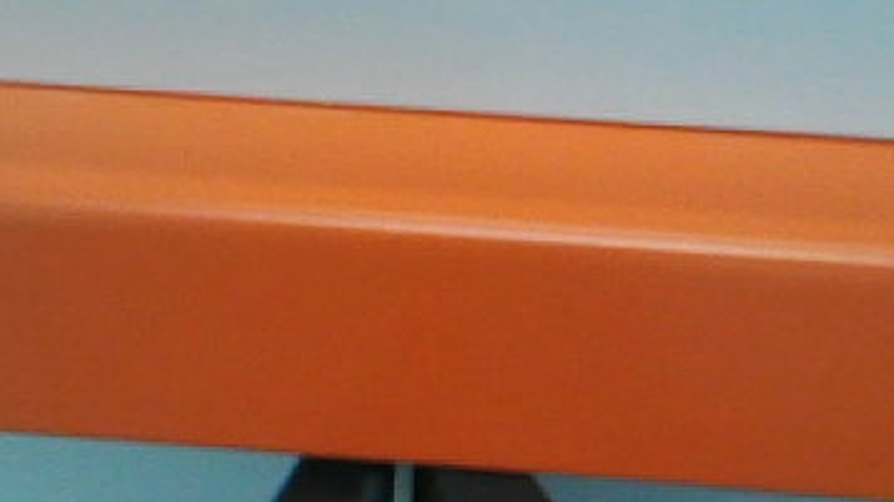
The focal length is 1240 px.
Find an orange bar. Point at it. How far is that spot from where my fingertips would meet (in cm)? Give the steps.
Where the fingertips would meet: pixel (410, 482), depth ≈ 12.0 cm
Orange bar: pixel (784, 312), depth ≈ 9.3 cm
Ahead = object depth - fingertip depth = 9.3 - 12.0 = -2.7 cm
Right of the fingertips ≈ 2.8 cm
Down from the fingertips ≈ -2.0 cm
Straight-line distance = √(ahead² + right² + down²) = √((-2.7)² + 2.8² + (-2.0)²) = 4.4 cm
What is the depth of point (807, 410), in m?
0.10
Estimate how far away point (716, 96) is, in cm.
10.9
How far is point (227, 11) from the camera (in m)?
0.11
